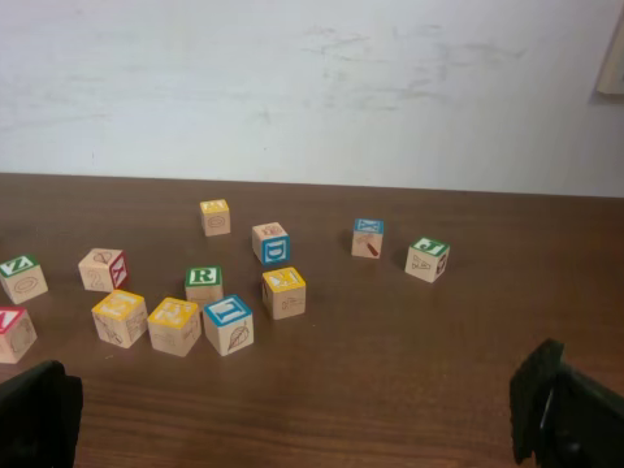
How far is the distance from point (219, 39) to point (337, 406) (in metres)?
0.477

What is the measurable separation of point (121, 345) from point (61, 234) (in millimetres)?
230

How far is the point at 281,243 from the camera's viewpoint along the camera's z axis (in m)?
0.447

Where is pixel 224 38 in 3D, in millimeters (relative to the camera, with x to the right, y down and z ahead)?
(-117, -260, 549)

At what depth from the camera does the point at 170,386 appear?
30.0 centimetres

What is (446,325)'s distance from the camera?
382 millimetres

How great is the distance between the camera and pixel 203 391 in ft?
0.980

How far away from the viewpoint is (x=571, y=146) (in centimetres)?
62.0

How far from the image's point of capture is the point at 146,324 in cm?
34.5

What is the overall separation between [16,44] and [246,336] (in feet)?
1.781

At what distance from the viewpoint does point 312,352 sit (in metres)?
0.342

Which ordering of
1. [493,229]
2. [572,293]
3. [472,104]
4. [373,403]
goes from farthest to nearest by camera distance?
[472,104], [493,229], [572,293], [373,403]

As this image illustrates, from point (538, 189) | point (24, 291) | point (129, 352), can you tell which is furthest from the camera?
point (538, 189)

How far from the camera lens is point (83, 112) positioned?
1.958ft

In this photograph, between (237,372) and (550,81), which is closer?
(237,372)

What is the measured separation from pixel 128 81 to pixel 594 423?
63.8cm

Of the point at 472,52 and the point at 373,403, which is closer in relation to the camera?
the point at 373,403

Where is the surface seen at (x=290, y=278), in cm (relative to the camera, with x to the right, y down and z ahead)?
(-2.0, 4.0, 37.9)

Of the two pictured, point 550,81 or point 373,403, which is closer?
point 373,403

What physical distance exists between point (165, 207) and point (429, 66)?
15.66 inches

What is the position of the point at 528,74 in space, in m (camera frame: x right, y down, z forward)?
(0.281, -0.208, 0.573)

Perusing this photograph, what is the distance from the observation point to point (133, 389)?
0.968ft

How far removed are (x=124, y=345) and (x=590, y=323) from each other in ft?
1.336
